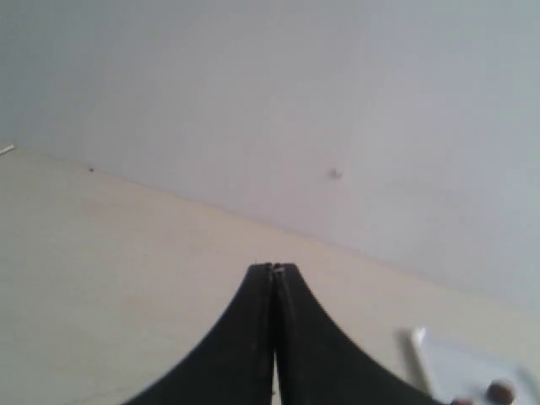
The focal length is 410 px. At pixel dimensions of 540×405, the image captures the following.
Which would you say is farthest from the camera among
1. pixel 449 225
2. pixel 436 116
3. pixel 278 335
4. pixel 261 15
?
pixel 449 225

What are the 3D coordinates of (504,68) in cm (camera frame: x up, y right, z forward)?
(16.5, 34.0, 60.4)

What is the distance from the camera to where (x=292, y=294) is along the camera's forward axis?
0.313ft

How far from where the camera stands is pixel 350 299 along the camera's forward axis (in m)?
0.621

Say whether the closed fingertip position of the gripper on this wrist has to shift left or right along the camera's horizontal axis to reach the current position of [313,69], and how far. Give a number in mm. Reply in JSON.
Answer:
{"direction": "right", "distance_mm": 64}

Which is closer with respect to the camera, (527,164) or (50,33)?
(50,33)

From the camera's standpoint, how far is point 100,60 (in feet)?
1.993

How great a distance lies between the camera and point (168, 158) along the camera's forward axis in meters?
0.661

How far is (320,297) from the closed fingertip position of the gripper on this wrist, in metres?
0.496

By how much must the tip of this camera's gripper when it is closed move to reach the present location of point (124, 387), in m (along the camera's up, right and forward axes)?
(-0.138, -0.121, 0.229)

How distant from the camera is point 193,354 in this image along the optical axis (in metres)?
0.073

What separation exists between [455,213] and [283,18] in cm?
41.1

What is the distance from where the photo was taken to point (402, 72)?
1.999 ft

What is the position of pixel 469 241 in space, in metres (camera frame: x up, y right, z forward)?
(-0.097, 0.337, 0.703)

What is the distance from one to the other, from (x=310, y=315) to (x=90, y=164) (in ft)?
2.141

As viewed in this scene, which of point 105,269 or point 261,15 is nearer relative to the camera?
point 105,269

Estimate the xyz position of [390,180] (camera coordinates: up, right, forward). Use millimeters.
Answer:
(4, 195, 668)

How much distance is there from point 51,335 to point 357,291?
1.430ft

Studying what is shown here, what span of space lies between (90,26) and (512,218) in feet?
2.343

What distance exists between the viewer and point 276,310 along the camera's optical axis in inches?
3.72

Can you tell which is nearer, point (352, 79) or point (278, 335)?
point (278, 335)

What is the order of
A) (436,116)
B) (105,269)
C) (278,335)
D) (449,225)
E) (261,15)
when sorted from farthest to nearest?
(449,225) → (436,116) → (261,15) → (105,269) → (278,335)

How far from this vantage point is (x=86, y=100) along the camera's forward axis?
0.630m

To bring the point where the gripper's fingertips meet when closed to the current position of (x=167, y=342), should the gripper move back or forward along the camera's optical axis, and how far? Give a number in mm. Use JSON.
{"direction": "forward", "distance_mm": 291}

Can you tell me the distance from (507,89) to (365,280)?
364 millimetres

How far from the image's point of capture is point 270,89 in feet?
2.037

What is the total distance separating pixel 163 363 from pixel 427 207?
48.1cm
